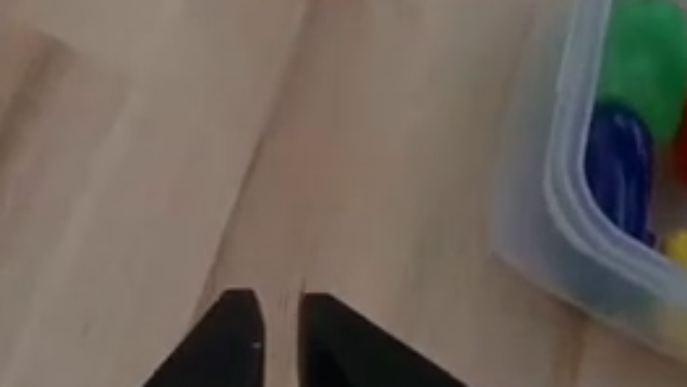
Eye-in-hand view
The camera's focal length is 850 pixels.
* **camera range to the box @ (x=630, y=278) (meters):** 0.262
* **direct distance the point at (x=594, y=247)–the box @ (x=630, y=278) (meters):** 0.014
* **estimated depth of the point at (x=246, y=121) (meters):** 0.293
